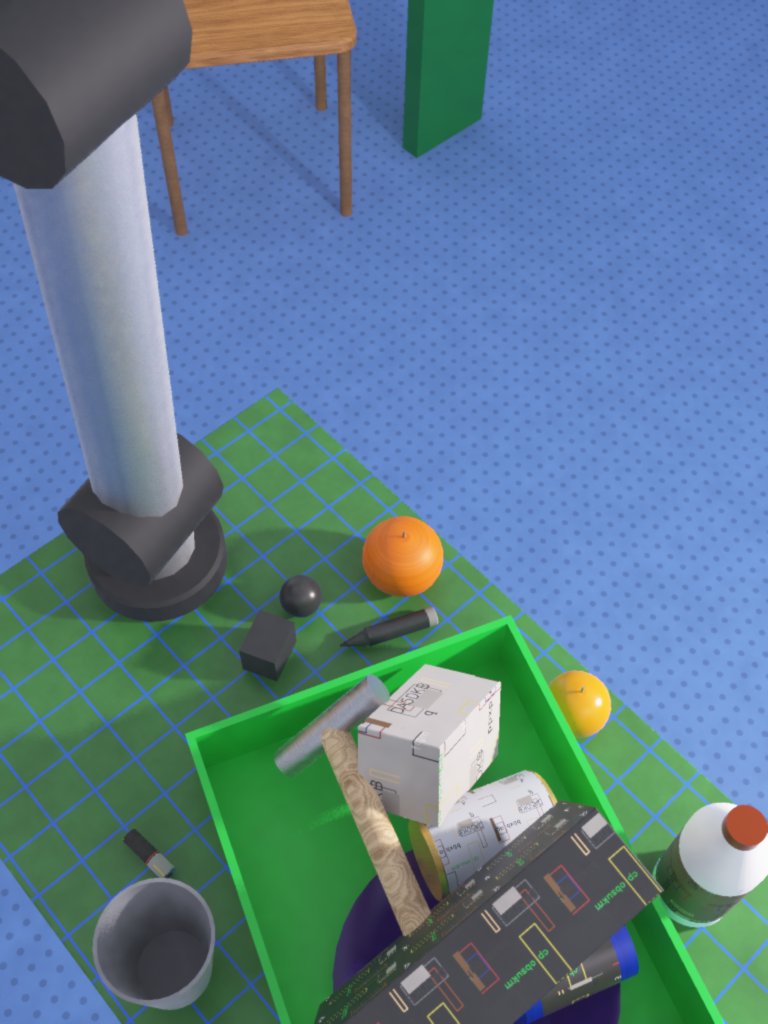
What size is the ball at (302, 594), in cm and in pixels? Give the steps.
Physical size ≈ 3.9 cm
Edges: (286, 611), (315, 581)
Size in pixels = √((315 − 286)² + (611 − 581)²) = 42 px
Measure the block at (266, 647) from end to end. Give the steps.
Physical size ≈ 5.7 cm
Edges: (255, 673), (281, 618)
Size in pixels = √((281 − 255)² + (673 − 618)²) = 61 px
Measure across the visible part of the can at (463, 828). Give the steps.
Physical size ≈ 11.8 cm
Edges: (419, 866), (531, 771)
Size in pixels = √((531 − 419)² + (866 − 771)²) = 147 px
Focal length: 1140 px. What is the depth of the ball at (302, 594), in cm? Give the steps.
Depth = focal length × physical size / size in pixels = 1140 × 3.9 / 42 = 105.9 cm
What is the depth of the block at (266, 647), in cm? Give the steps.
Depth = focal length × physical size / size in pixels = 1140 × 5.7 / 61 = 106.5 cm
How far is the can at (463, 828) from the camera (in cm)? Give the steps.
Depth = focal length × physical size / size in pixels = 1140 × 11.8 / 147 = 91.5 cm
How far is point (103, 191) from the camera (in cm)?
66.7
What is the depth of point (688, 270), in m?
2.57
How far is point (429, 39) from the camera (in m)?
2.50
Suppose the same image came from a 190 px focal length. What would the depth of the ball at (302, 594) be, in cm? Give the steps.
Depth = focal length × physical size / size in pixels = 190 × 3.9 / 42 = 17.6 cm
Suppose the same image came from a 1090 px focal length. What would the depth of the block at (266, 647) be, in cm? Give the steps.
Depth = focal length × physical size / size in pixels = 1090 × 5.7 / 61 = 101.9 cm
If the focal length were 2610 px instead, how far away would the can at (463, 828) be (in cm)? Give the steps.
Depth = focal length × physical size / size in pixels = 2610 × 11.8 / 147 = 209.5 cm
